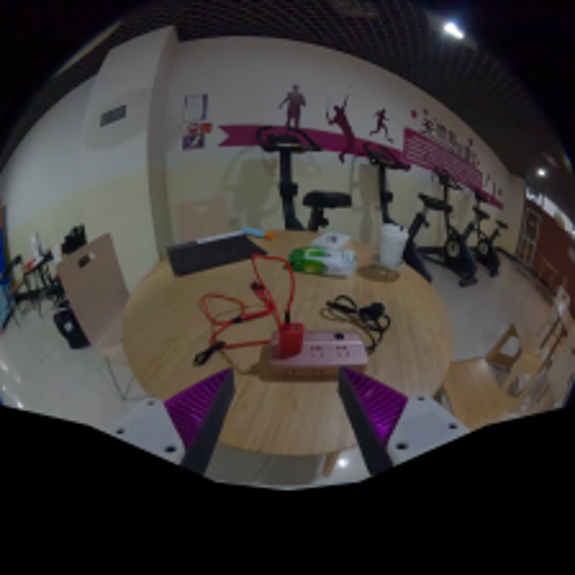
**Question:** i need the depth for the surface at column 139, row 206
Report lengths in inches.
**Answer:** 51.8 inches

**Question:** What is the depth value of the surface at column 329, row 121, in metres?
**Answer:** 1.789 metres

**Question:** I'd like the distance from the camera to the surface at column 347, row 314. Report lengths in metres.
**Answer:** 0.491 metres

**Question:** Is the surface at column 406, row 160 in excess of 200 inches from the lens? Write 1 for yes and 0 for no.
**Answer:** 0

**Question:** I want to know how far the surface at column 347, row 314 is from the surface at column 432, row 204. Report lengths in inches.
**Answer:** 65.4 inches

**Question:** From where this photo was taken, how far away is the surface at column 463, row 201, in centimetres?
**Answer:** 281.4 centimetres

